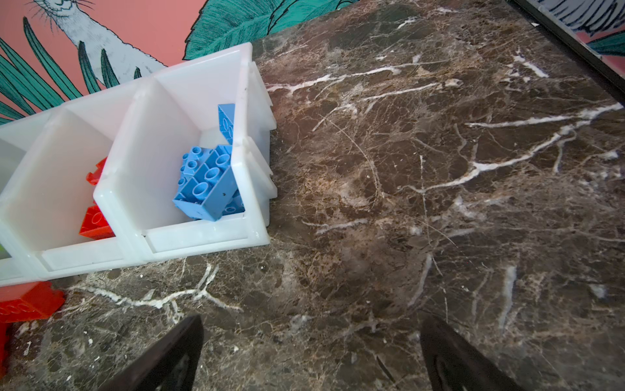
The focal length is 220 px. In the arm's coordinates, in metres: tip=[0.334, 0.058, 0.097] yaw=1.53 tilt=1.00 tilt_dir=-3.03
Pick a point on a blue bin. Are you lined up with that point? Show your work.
Blue bin: pixel (202, 240)
Where the gripper would land, going straight down: (335, 330)
Offset right in the image ≈ -0.103 m
Offset up in the image ≈ 0.063 m
Image right, in the arm's axes = (cos(yaw), sin(yaw)) = (cos(1.53), sin(1.53)) = (0.041, 0.999)
Image up, in the arm's axes = (-sin(yaw), cos(yaw)) = (-0.999, 0.041)
Move = offset right · image right + offset up · image up = -0.103 · (0.041, 0.999) + 0.063 · (-0.999, 0.041) = (-0.067, -0.100) m
Target = tip + move = (0.334, 0.058) + (-0.067, -0.100) = (0.267, -0.042) m
Length of the move = √((-0.067)² + (-0.100)²) = 0.120 m
Lined up (within 0.02 m)? 0.120 ≥ 0.02, so no
